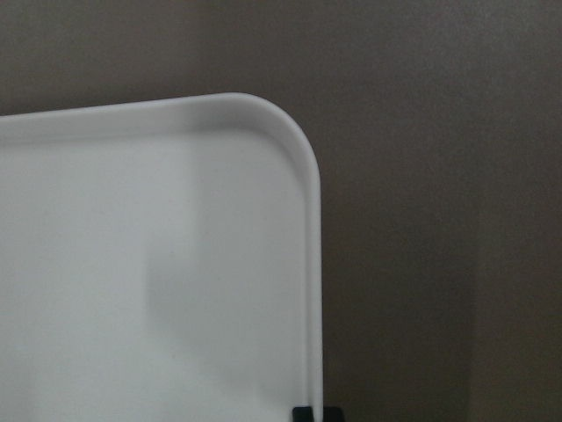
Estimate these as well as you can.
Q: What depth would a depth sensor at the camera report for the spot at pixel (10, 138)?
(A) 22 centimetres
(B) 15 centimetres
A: (A)
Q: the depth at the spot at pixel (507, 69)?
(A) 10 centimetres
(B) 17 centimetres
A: (B)
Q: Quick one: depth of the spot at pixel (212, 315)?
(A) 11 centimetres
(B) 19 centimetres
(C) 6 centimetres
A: (B)
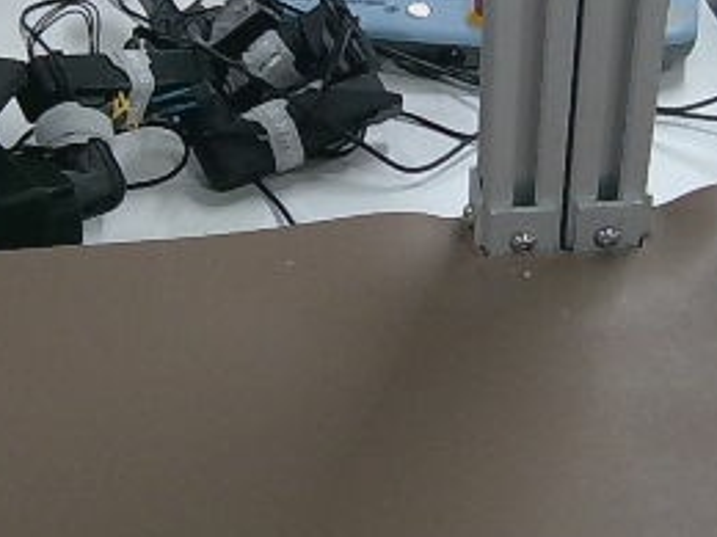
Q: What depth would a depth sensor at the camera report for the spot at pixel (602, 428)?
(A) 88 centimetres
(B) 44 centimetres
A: (B)
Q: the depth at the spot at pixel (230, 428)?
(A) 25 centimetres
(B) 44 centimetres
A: (B)
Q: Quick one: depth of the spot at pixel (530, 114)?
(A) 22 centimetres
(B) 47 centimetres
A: (B)
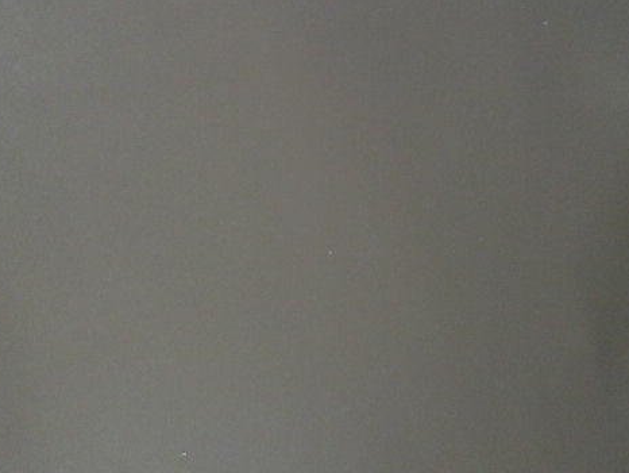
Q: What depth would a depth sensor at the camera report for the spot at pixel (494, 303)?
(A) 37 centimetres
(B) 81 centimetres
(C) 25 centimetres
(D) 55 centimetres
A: (A)
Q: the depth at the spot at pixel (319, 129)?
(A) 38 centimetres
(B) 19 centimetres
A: (A)
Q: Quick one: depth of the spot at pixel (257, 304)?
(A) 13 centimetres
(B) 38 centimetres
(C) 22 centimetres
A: (B)
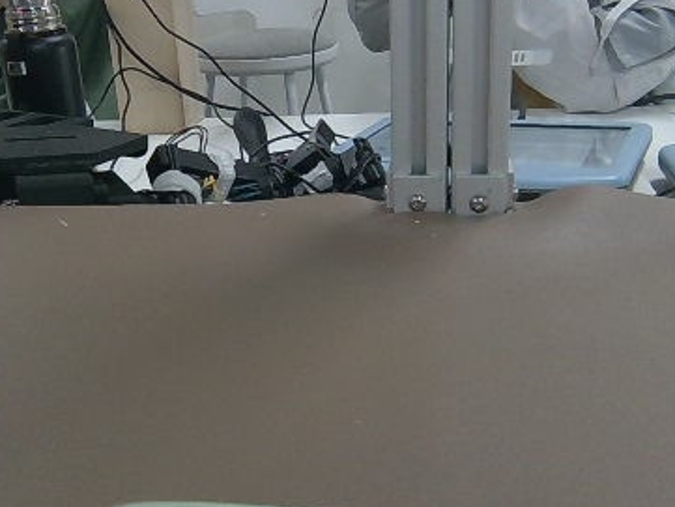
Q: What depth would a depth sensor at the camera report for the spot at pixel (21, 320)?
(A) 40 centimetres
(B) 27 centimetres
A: (A)
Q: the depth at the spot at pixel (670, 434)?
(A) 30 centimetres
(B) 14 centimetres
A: (A)
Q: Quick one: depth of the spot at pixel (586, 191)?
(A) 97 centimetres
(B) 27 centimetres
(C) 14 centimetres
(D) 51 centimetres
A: (D)
